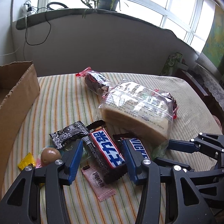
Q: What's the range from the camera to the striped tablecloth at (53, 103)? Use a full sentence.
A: Looking through the camera, the striped tablecloth at (53, 103) is about 6.5 inches away.
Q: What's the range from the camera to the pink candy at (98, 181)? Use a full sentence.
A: The z-distance from the camera to the pink candy at (98, 181) is 4.2 inches.
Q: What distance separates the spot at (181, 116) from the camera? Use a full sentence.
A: Looking through the camera, the spot at (181, 116) is about 8.7 inches away.
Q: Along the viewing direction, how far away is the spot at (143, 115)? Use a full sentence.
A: The z-distance from the camera to the spot at (143, 115) is 5.5 inches.
